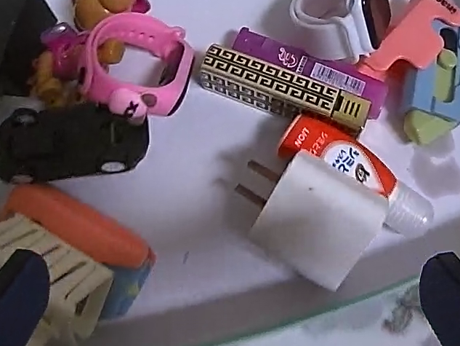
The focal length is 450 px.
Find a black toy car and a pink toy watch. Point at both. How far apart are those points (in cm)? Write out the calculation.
Black toy car: pixel (78, 139), depth ≈ 18.7 cm
Pink toy watch: pixel (131, 100), depth ≈ 17.4 cm
Offset across the image ≈ 3.2 cm
Depth offset = 18.7 - 17.4 = 1.3 cm
Distance = √(offset across the image² + depth offset²) = √(3.2² + 1.3²) = 3.5 cm
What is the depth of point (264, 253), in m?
0.187
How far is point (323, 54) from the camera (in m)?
0.202
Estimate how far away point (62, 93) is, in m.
0.202
